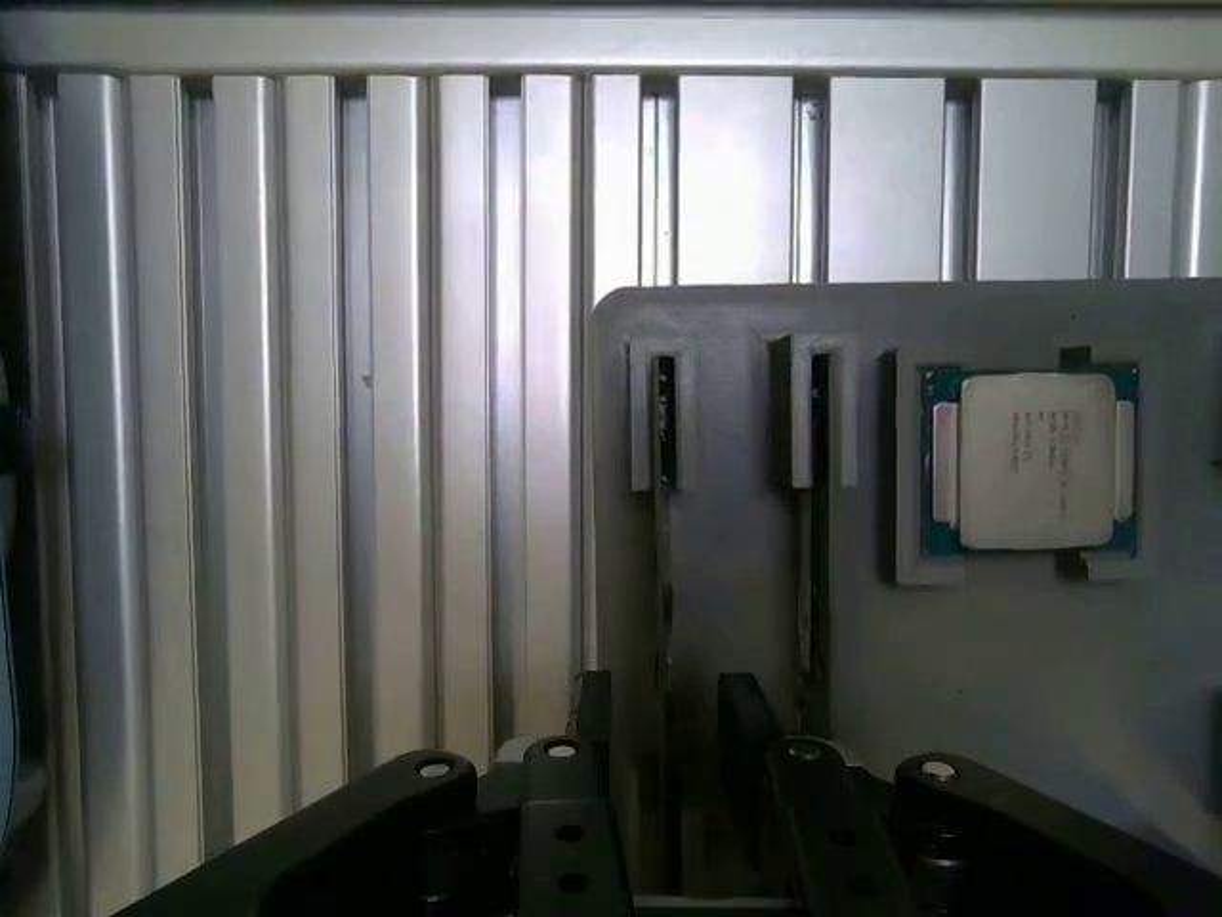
Prompt: i need the depth for the square processor
A rough figure will do.
Response: 18 cm.

Prompt: Estimate the square processor's real width, not how big it looks in the image. A rough figure will do.
Response: 5 cm.

